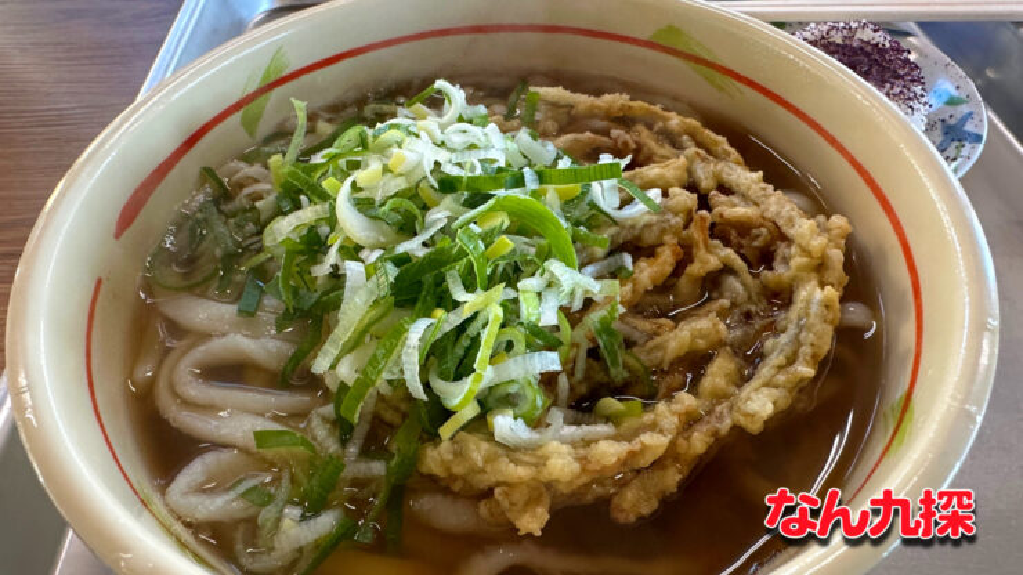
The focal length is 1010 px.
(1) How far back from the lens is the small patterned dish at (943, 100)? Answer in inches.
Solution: 12.1 inches
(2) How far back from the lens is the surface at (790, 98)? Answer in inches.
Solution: 9.1 inches
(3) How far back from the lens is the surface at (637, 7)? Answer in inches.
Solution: 9.5 inches
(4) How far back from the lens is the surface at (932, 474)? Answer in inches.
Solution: 6.4 inches
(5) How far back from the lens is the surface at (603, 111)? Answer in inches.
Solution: 10.0 inches
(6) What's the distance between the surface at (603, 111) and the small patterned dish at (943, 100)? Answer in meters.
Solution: 0.122 meters
